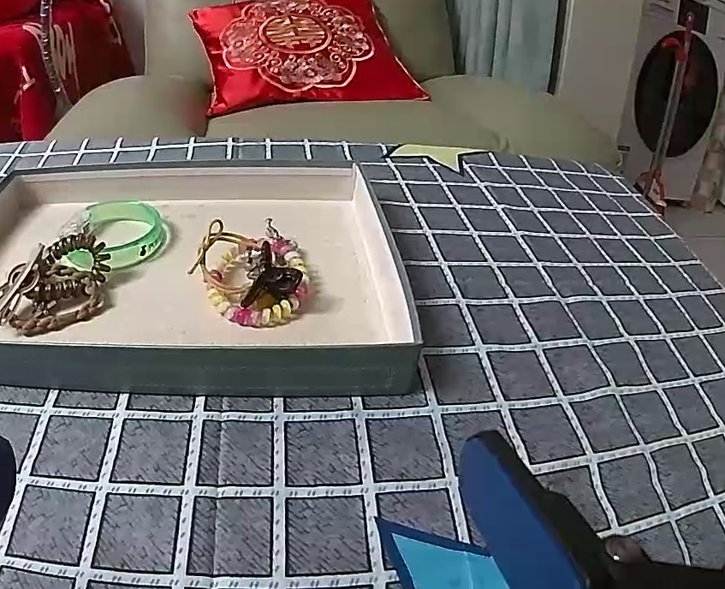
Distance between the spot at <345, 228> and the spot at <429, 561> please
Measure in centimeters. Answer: Roughly 25.6 centimeters.
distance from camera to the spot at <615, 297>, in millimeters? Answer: Around 366 millimeters.
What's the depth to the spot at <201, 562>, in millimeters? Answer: 182 millimeters from the camera.
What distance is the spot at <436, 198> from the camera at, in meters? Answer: I'd estimate 0.456 meters.
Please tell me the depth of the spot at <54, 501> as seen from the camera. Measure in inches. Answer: Maybe 7.4 inches.
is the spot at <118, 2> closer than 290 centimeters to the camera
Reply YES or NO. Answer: YES
